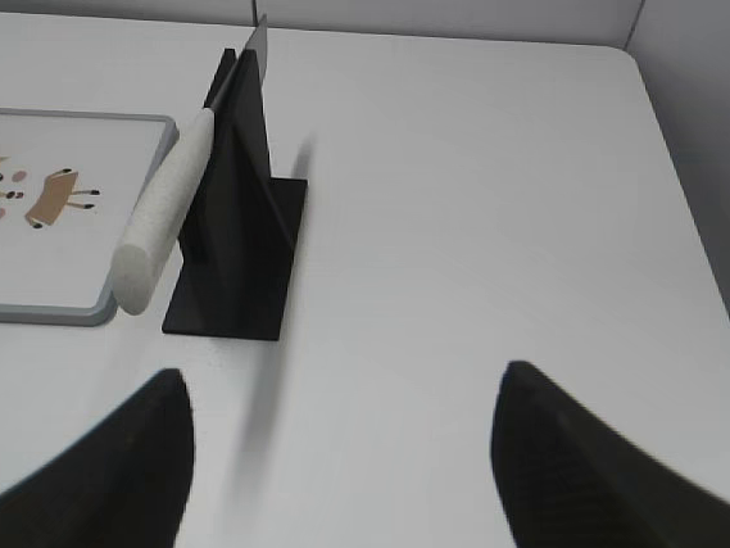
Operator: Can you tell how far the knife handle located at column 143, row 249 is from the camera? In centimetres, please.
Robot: 26.7 centimetres
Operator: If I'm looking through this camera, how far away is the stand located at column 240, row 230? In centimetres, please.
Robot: 41.9 centimetres
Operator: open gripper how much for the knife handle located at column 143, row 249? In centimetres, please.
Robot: 2.1 centimetres
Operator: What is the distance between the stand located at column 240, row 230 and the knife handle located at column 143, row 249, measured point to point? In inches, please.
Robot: 6.1 inches
